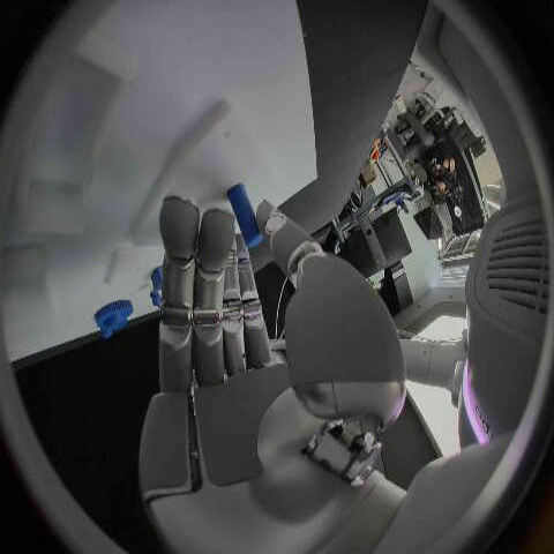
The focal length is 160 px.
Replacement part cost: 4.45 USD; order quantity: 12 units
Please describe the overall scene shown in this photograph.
A grey robotic hand with jointed fingers extends over a pale surface on which blue parts can be seen. Parts of the robot's pale body appear at the right, including a vented panel and a purple light. A cluttered room with dark equipment is visible in the background.
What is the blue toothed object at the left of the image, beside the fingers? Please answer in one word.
Gear
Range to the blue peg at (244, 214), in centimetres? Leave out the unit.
11.4
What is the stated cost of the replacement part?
The stated cost of the replacement part is 4.45 USD.
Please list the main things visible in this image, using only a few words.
Robotic hand, blue parts, pale surface, cluttered background
